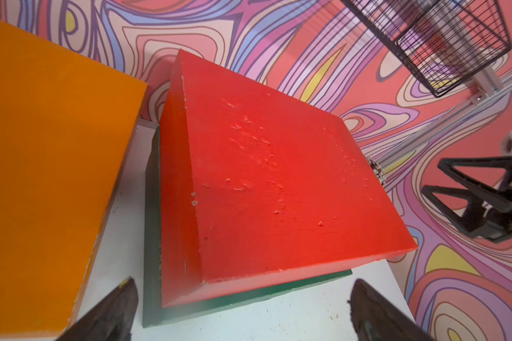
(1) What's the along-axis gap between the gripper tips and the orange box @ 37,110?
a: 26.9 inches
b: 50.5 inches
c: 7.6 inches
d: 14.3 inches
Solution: c
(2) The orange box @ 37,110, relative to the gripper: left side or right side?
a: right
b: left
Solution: b
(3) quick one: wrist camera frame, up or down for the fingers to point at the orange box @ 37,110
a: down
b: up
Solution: b
